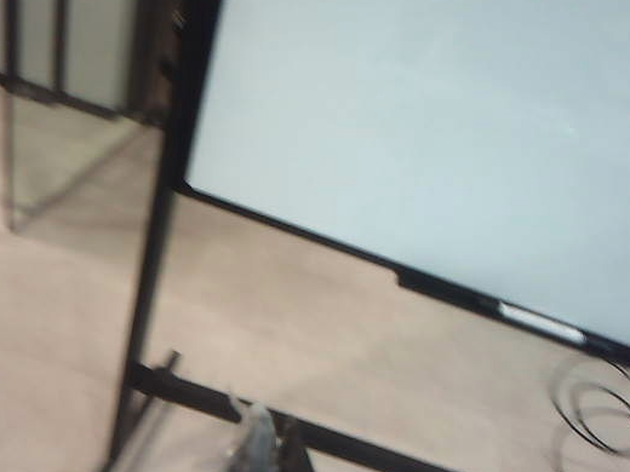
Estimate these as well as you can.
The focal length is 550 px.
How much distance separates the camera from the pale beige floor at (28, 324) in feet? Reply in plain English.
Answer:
4.4 feet or so.
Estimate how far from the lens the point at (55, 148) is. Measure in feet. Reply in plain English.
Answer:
About 6.5 feet.
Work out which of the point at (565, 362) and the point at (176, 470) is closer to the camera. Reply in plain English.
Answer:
The point at (176, 470), by the look of it.
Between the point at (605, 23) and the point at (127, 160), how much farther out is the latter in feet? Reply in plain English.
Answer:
5.0 feet behind.
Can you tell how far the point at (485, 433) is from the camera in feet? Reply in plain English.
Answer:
Approximately 4.7 feet.
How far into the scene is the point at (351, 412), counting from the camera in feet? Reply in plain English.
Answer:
The camera is 4.5 feet from the point at (351, 412).
